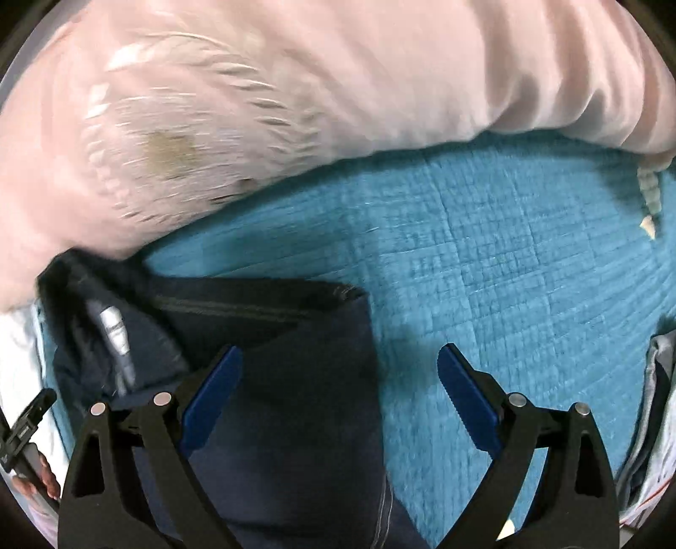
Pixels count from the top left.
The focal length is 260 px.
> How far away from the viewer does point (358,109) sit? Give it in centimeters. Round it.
Roughly 11 centimeters.
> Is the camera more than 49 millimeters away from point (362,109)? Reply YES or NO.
YES
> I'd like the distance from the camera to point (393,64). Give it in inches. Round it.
4 inches from the camera.
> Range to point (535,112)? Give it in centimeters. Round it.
10 centimeters from the camera.
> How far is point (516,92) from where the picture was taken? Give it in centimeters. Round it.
Roughly 10 centimeters from the viewpoint.
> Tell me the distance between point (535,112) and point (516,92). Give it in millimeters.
Just about 21 millimeters.
